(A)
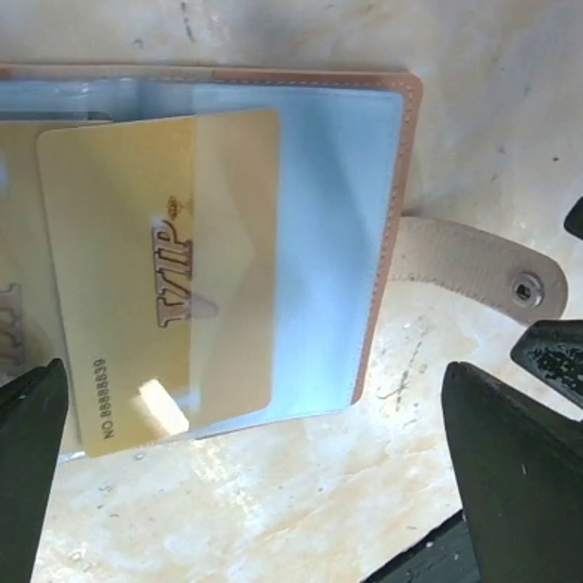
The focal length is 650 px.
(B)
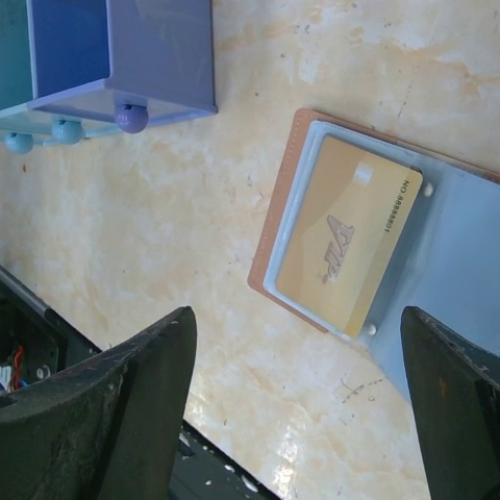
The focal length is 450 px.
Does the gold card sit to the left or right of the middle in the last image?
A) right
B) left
A
